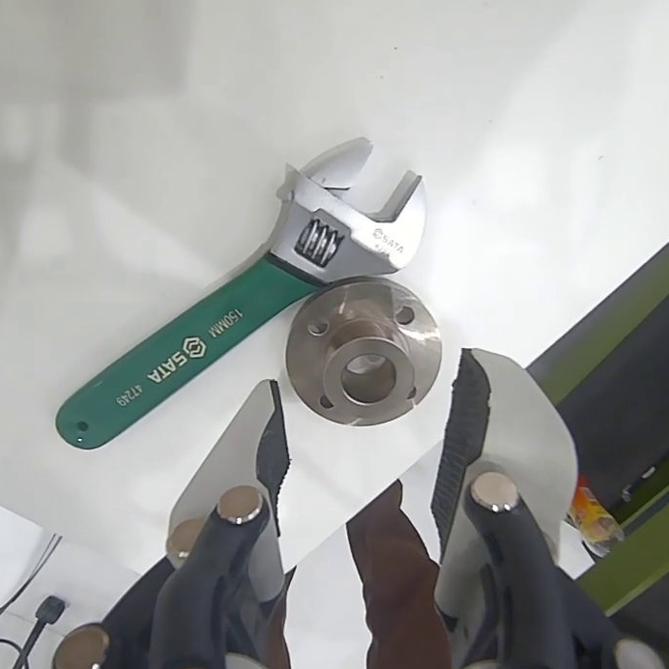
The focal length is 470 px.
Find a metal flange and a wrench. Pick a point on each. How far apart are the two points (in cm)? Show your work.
Metal flange: at (362, 348), depth ≈ 14.7 cm
Wrench: at (177, 356), depth ≈ 15.7 cm
Difference across the image ≈ 6.3 cm
Depth difference = 15.7 - 14.7 = 1.0 cm
Total distance = √(difference across the image² + depth difference²) = √(6.3² + 1.0²) = 6.4 cm
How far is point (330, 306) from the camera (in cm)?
15.2
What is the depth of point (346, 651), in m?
1.255
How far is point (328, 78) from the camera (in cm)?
13.0
